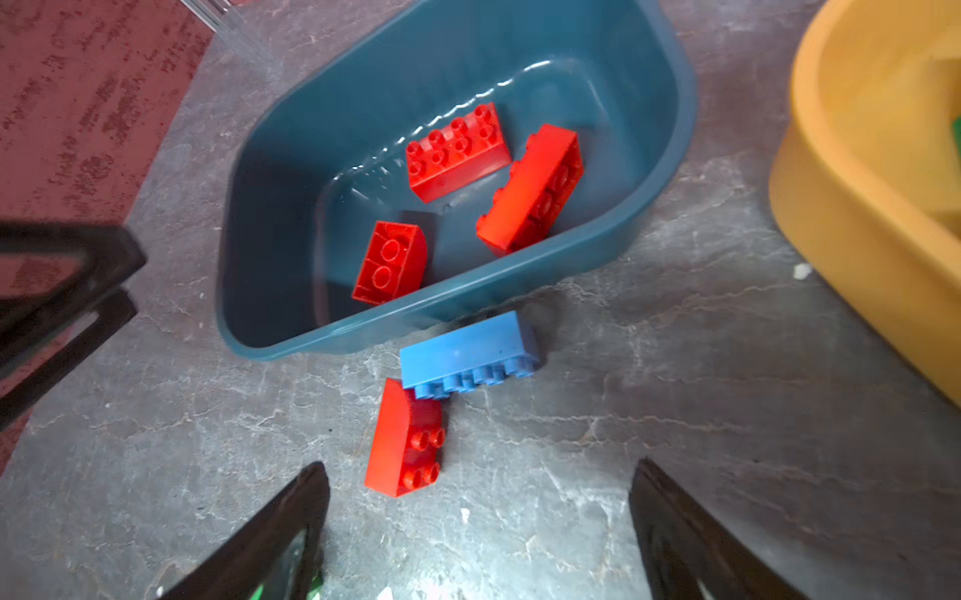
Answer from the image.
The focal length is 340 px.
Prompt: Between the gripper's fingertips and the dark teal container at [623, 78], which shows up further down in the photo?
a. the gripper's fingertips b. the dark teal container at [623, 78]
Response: a

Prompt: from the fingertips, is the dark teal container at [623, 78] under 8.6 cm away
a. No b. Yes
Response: a

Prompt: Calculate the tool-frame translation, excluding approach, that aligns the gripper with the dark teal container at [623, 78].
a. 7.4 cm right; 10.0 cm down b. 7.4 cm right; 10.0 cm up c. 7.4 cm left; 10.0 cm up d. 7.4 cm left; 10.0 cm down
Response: b

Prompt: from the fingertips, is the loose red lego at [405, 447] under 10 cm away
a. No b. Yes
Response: b

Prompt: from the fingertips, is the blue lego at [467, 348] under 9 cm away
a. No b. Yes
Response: b

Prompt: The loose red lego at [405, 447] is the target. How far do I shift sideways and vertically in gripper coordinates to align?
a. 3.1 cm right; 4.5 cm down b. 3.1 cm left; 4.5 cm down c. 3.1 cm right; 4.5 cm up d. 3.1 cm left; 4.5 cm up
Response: b

